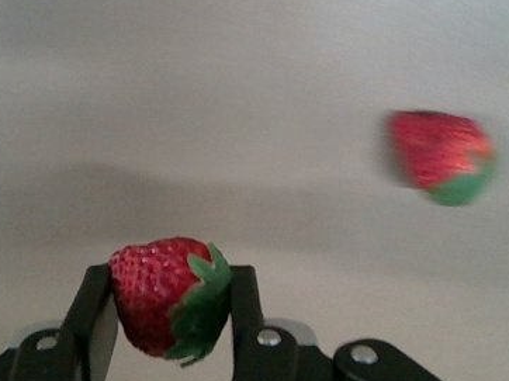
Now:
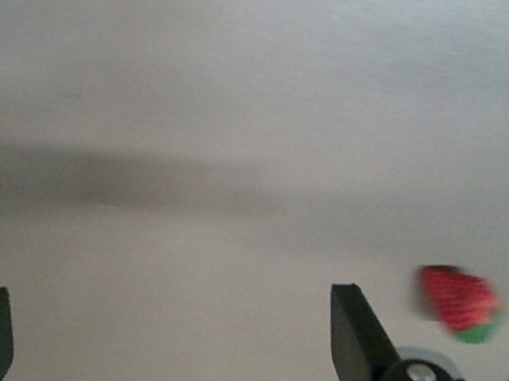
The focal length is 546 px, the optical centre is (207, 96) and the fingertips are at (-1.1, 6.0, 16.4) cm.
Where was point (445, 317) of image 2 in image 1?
[416, 173]
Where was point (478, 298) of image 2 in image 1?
[459, 142]
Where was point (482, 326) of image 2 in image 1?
[466, 179]
